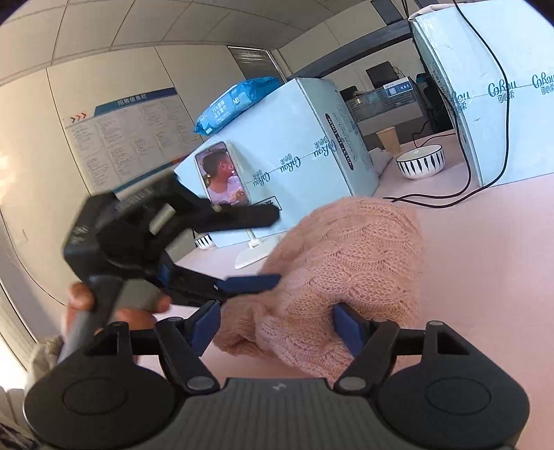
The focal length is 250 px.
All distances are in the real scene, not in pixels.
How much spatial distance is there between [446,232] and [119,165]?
82.58 inches

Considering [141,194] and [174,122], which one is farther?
[174,122]

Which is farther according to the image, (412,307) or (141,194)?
(141,194)

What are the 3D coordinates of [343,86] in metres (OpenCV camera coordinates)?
(1.016, -2.450, 3.380)

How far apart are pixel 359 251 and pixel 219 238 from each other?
0.642 metres

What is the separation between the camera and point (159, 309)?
0.624ft

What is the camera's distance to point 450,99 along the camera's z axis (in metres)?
0.274

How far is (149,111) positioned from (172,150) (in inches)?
18.05

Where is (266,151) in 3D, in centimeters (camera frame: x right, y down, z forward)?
(-2.4, -19.2, 51.1)

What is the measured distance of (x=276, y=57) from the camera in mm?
3547

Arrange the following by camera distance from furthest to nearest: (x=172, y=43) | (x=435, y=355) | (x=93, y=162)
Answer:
1. (x=172, y=43)
2. (x=93, y=162)
3. (x=435, y=355)

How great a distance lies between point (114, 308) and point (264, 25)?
394.7cm

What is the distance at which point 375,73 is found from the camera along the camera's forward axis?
9.407ft

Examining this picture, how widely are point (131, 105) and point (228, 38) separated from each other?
191.2 cm

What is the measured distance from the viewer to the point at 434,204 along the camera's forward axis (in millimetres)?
349

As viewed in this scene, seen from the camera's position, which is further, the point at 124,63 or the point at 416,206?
the point at 124,63

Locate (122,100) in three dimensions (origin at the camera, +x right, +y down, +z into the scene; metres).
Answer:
(-1.352, -1.264, 1.707)

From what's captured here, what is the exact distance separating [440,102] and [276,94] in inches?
117.15

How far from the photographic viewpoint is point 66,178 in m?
1.358

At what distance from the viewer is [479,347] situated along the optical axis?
130 mm

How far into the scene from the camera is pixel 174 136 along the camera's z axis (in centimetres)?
208.3

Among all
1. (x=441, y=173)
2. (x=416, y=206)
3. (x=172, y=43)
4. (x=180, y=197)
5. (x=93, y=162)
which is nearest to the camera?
(x=180, y=197)

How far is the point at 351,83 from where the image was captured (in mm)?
3281
